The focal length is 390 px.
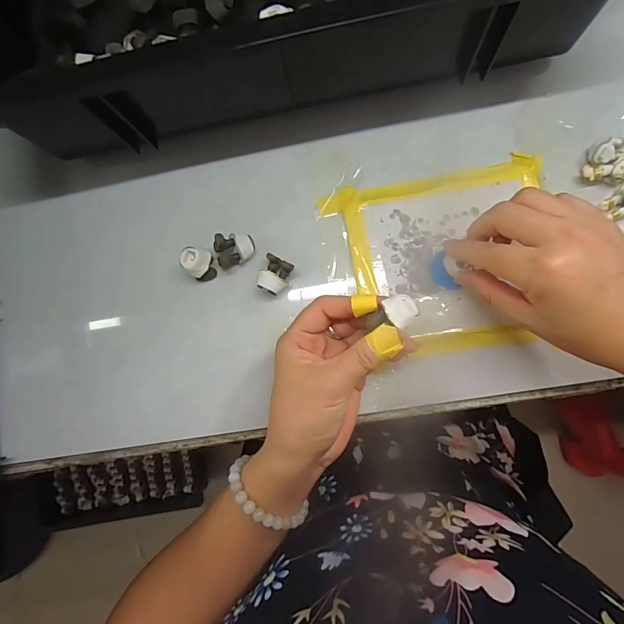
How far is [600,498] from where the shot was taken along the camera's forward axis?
980 millimetres

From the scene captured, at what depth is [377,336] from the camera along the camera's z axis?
0.23m

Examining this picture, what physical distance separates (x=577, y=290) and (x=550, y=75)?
215 mm

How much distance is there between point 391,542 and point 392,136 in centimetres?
29.8

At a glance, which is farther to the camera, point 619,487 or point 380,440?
point 619,487

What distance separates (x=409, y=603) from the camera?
0.21 m

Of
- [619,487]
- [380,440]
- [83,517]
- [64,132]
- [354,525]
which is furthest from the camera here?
[83,517]

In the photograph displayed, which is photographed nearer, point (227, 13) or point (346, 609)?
point (346, 609)

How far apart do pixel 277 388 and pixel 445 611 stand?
14.7 centimetres

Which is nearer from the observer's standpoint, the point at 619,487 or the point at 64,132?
the point at 64,132

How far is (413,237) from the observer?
0.30 metres

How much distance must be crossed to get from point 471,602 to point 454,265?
7.60 inches

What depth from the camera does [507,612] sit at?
0.655 feet

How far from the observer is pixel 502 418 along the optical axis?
0.41 m

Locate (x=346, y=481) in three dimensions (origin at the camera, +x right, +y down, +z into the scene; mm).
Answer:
(33, 158, 374)

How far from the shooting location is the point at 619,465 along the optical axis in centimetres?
93.7

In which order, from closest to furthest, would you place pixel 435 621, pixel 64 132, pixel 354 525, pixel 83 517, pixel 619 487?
pixel 435 621, pixel 354 525, pixel 64 132, pixel 619 487, pixel 83 517

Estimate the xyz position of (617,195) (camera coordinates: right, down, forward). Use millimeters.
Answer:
(225, -86, 282)

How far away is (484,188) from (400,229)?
72 mm

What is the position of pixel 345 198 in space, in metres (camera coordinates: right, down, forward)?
(0.027, -0.091, 0.309)

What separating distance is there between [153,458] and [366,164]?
1.06 m

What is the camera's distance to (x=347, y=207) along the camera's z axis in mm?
307

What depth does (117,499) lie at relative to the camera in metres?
1.11
